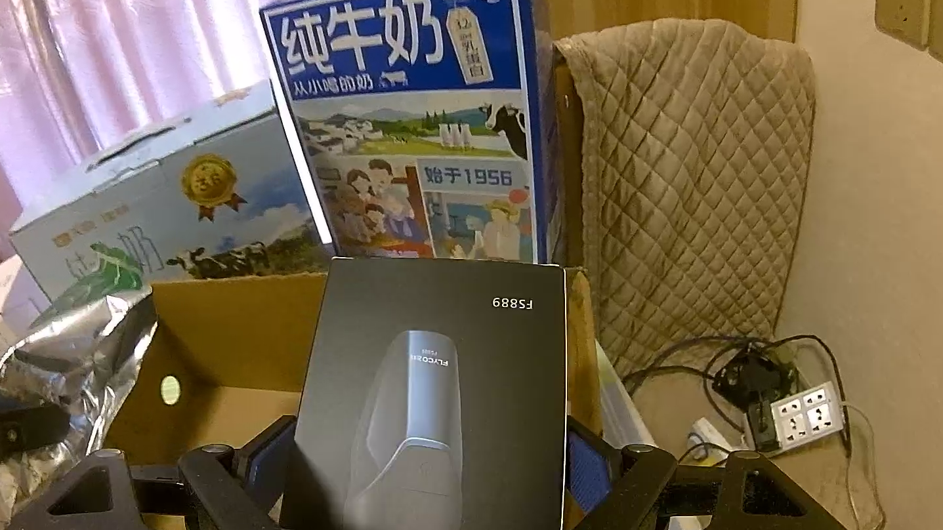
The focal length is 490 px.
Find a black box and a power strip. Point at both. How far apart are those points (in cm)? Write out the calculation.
Black box: pixel (433, 422), depth ≈ 12.2 cm
Power strip: pixel (808, 416), depth ≈ 52.6 cm
Difference across the image ≈ 54.8 cm
Depth difference = 52.6 − 12.2 = 40.4 cm
Distance = √(difference across the image² + depth difference²) = √(54.8² + 40.4²) = 68.1 cm
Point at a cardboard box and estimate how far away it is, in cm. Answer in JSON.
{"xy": [199, 194], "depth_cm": 36.9}
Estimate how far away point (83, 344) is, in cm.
18.2
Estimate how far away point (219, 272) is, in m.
0.422
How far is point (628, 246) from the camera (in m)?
0.545
